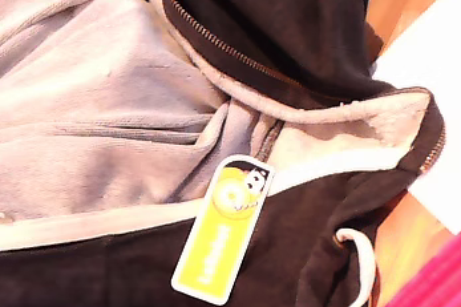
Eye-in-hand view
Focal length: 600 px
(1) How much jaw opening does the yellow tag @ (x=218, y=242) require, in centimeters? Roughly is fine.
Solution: That'd be about 4 centimeters.
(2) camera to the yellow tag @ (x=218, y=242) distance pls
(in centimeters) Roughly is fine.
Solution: Roughly 38 centimeters.
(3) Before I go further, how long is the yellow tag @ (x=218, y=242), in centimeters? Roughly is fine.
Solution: About 10 centimeters, I think.
